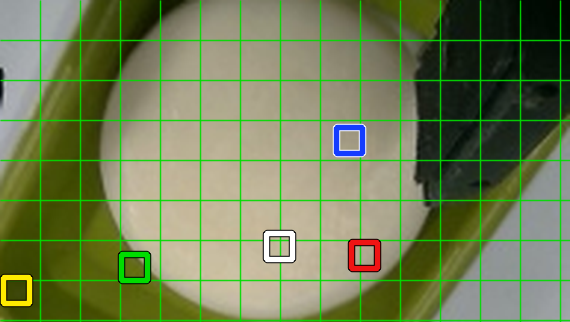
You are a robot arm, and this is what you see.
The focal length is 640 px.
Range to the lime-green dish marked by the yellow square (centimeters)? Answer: 14
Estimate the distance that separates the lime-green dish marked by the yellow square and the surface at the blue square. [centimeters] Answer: 8
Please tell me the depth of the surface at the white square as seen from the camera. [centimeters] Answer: 13
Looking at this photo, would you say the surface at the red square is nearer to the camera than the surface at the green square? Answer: Yep.
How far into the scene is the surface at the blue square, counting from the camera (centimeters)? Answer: 12
